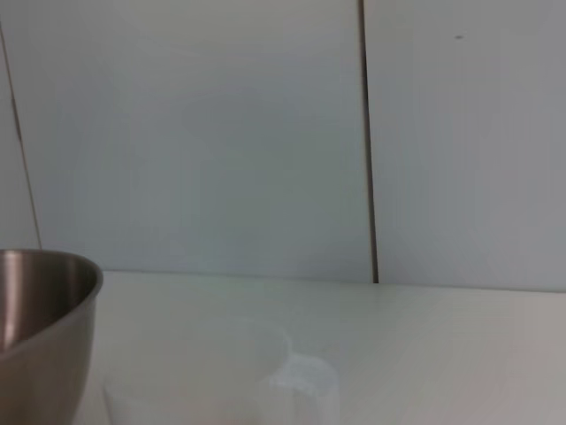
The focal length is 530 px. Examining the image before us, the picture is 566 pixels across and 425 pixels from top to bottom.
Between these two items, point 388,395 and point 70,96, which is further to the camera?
point 70,96

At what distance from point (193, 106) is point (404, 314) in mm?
279

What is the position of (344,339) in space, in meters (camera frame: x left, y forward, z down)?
(-0.042, 0.404, 0.095)

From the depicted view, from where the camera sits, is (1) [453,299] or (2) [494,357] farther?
(1) [453,299]

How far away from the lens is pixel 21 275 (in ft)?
1.09

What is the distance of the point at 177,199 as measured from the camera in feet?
1.83

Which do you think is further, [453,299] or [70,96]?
[70,96]

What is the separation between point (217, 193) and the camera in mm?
541

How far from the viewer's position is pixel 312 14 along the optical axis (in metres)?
0.47

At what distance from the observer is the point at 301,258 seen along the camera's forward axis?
0.53m

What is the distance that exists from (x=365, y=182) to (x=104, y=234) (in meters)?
0.30

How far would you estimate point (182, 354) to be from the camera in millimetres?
395

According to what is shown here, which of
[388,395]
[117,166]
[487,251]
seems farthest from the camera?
[117,166]

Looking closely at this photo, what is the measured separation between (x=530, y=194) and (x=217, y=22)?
314 millimetres

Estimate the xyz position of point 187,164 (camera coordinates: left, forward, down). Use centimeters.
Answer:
(10.3, 54.4, -5.0)

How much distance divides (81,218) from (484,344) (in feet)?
1.46

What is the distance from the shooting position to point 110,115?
0.56 meters

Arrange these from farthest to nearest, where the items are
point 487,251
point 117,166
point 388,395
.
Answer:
point 117,166 > point 487,251 > point 388,395

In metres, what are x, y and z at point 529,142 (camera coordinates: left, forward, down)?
(-0.194, 0.437, -0.057)

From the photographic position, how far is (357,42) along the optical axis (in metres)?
0.46

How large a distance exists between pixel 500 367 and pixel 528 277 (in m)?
0.14

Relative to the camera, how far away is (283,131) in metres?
0.50

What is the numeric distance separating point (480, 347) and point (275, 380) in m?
0.15
